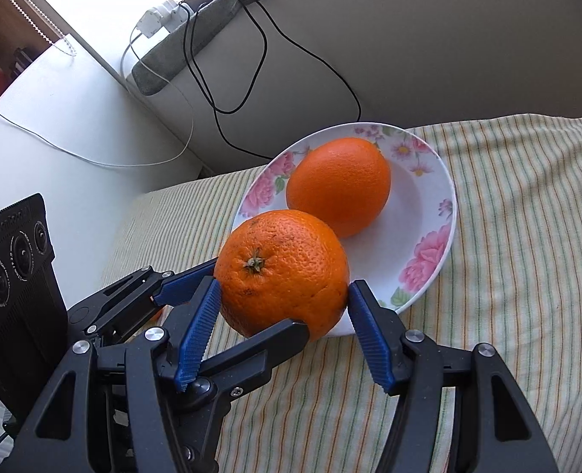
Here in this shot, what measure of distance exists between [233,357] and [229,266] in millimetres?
45

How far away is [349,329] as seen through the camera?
141 millimetres

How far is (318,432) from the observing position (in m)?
0.14

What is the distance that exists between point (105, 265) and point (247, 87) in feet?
1.42

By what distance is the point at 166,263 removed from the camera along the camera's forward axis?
31.5cm

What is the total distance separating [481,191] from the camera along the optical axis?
0.16m

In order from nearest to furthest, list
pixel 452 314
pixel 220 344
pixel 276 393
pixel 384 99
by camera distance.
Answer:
1. pixel 452 314
2. pixel 276 393
3. pixel 220 344
4. pixel 384 99

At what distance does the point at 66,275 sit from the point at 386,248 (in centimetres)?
51.6

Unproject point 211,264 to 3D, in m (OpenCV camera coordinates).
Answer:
(-0.049, 0.018, 0.158)

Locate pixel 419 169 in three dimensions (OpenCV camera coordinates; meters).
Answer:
(0.095, -0.048, 0.172)

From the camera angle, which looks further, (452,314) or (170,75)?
(170,75)

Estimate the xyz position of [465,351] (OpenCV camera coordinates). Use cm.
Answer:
(6.1, 4.1, 7.0)

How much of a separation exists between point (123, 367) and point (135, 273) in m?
0.11

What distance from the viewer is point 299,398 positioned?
161mm

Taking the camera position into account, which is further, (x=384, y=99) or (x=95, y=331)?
(x=384, y=99)

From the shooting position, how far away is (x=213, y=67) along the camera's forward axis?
0.38m

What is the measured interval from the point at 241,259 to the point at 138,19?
0.72m

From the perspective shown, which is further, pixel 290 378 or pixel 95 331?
pixel 290 378

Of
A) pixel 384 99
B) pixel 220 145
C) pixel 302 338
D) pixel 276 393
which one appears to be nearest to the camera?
pixel 302 338

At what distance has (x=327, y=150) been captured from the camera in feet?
0.53

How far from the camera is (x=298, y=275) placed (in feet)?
0.35

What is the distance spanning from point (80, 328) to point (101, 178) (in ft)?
1.43

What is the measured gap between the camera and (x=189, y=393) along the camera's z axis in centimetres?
7.3
